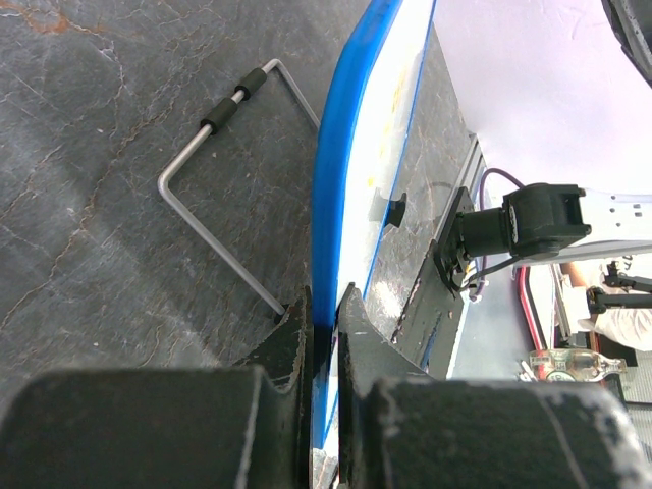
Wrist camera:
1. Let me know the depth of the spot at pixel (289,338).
Roughly 9.4 centimetres
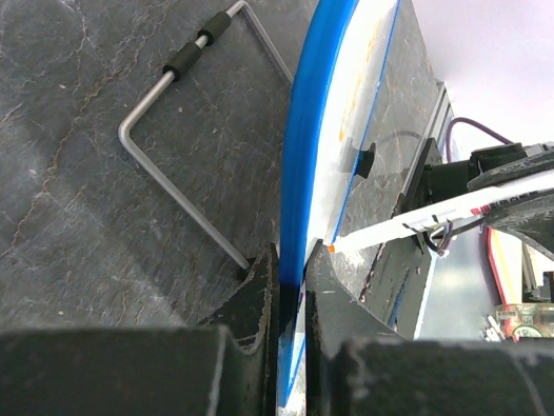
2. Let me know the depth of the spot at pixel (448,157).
Roughly 70.0 centimetres
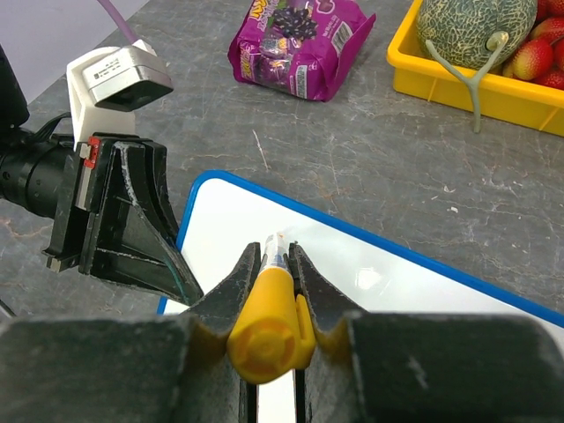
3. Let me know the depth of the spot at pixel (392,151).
Roughly 40.3 centimetres
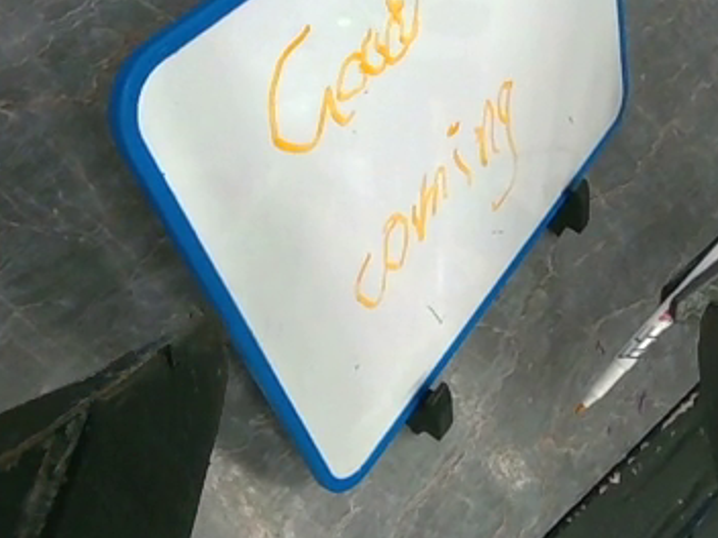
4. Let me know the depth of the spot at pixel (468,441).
Roughly 40.9 centimetres
